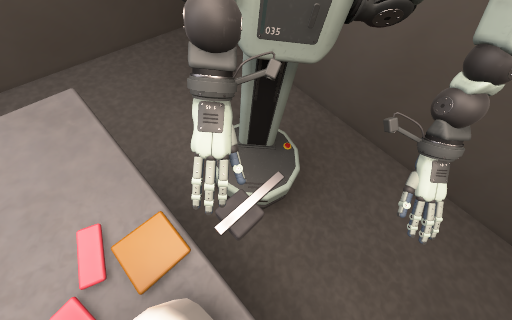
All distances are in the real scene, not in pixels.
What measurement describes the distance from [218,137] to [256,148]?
0.949 m

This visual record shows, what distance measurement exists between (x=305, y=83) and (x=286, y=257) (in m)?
1.374

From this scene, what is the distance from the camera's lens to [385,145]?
5.213ft

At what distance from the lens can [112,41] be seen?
71.77 inches

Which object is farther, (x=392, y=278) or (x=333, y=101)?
(x=333, y=101)

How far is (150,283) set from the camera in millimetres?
448

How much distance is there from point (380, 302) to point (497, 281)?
2.498 feet

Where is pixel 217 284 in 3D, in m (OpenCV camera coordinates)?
(-0.086, 0.278, 0.471)

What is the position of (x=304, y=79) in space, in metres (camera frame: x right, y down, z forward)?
(0.410, -0.681, 1.783)

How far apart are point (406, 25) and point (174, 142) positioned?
5.003 feet

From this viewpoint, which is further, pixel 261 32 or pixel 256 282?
pixel 256 282

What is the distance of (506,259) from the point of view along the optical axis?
1302 mm

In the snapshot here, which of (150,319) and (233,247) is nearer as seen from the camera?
(150,319)

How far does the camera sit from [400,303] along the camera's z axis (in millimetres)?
1125

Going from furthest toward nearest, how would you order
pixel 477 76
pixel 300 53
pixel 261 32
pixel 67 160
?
1. pixel 67 160
2. pixel 300 53
3. pixel 261 32
4. pixel 477 76

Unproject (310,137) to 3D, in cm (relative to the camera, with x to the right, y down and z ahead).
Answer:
(42.0, -17.4, 162.5)

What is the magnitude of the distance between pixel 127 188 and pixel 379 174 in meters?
1.562

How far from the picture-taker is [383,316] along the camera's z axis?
1.088 metres

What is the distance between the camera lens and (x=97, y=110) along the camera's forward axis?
1550 millimetres

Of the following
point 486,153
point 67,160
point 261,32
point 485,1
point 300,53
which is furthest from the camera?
point 486,153

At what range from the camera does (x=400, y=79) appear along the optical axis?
1.263 meters

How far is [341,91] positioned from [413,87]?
462 millimetres

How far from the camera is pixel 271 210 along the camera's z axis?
4.287 feet
